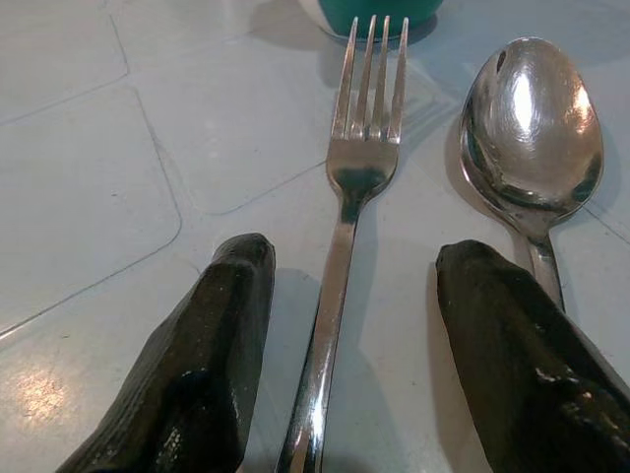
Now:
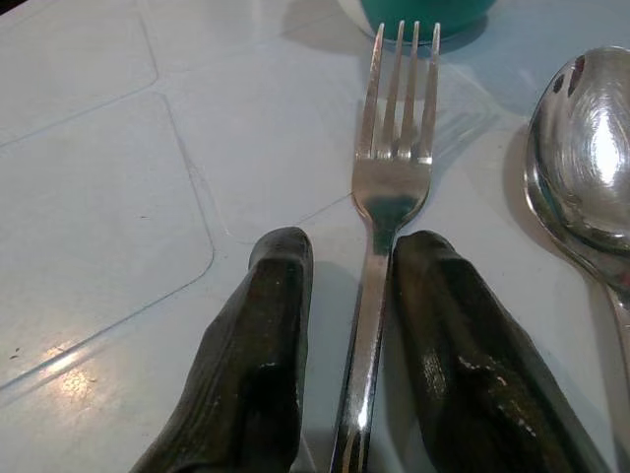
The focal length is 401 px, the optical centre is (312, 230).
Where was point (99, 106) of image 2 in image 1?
[72, 98]
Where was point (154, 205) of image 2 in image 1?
[125, 184]
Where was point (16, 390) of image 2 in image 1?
out of view
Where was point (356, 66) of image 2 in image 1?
[316, 60]
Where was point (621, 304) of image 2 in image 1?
[540, 257]
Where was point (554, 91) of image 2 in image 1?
[484, 73]
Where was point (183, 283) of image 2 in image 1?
[152, 250]
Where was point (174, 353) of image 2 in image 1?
[143, 309]
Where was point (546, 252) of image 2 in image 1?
[480, 214]
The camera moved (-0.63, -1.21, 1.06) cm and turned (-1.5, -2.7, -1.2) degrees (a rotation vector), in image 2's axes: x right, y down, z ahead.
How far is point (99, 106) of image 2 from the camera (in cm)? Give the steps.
Match in image 1: (72, 98)
Lens distortion: small
Corrected for the turn = (72, 98) rotated by (1.5, 2.7, 1.2) degrees = (98, 85)
Parallax in y = 85 − 106 = -21 px
Pixels from centre = 85 − 230 = -145 px
Depth = (focal length × move down − pixels from centre × move ahead) / parallax = (401 × (-1.21) − (-145) × 1.06) / (-21) = (-485.21 − (-153.7)) / (-21) = -331.51 / (-21) = 15.8 cm
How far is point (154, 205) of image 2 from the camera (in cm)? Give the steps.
Match in image 1: (125, 184)
Lens distortion: small
Corrected for the turn = (125, 184) rotated by (1.5, 2.7, 1.2) degrees = (148, 171)
Parallax in y = 171 − 205 = -34 px
Pixels from centre = 171 − 230 = -59 px
Depth = (focal length × move down − pixels from centre × move ahead) / parallax = (401 × (-1.21) − (-59) × 1.06) / (-34) = (-485.21 − (-62.54)) / (-34) = -422.67 / (-34) = 12.4 cm
